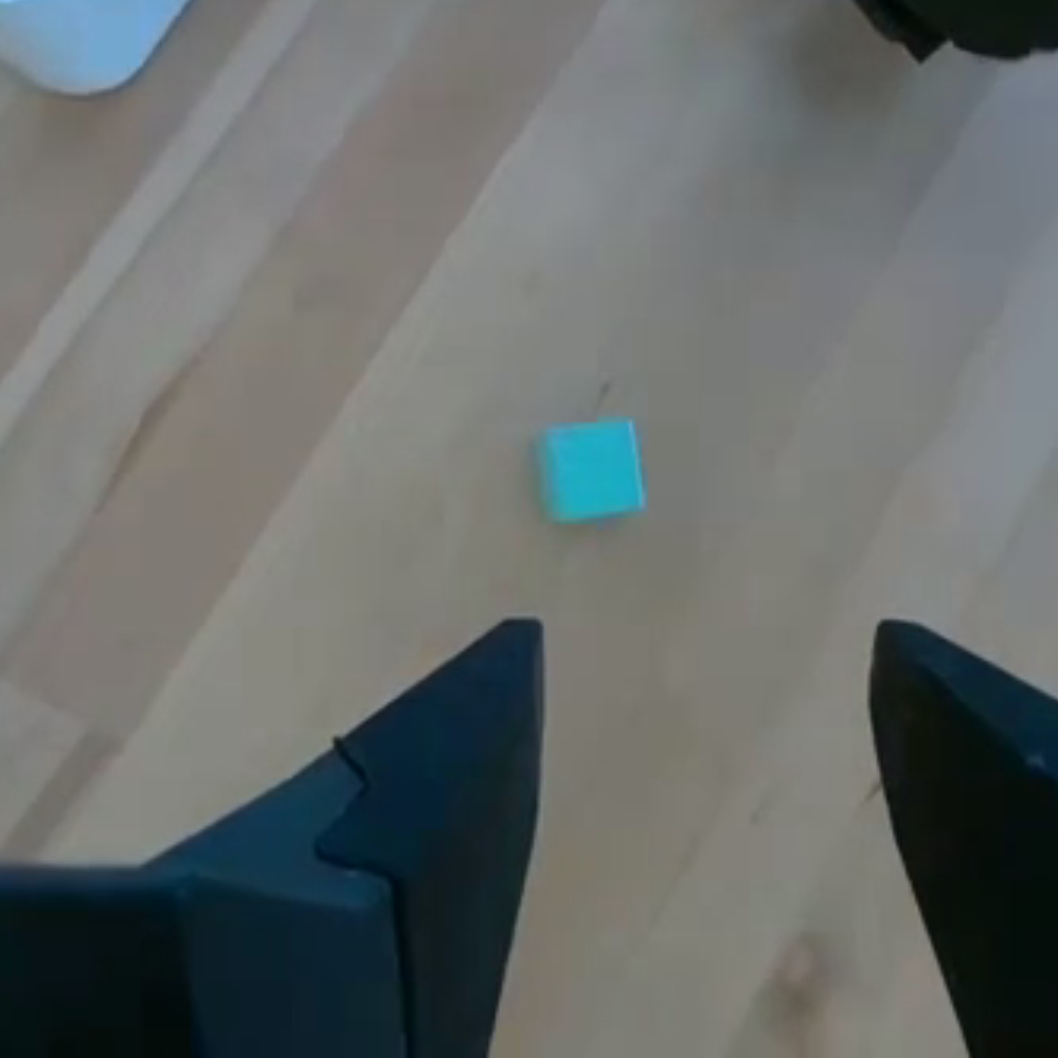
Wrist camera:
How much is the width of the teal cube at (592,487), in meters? About 0.033 meters, judging by the image.
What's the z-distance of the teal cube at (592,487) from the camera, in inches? Maybe 13.5 inches.
